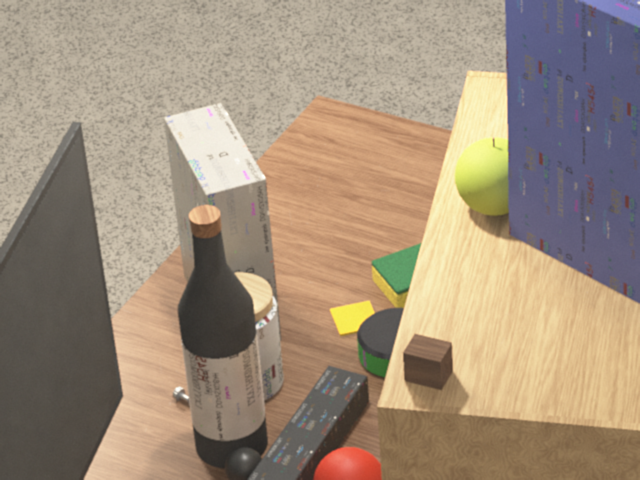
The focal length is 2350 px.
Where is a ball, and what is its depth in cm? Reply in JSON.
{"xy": [241, 463], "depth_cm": 237.2}
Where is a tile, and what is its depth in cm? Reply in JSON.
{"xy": [351, 317], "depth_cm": 259.1}
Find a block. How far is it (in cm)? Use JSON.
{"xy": [428, 361], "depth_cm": 199.9}
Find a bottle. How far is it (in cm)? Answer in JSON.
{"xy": [220, 349], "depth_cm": 231.9}
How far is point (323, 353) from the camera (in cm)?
255.2
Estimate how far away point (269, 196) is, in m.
2.780
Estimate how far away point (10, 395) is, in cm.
199.9
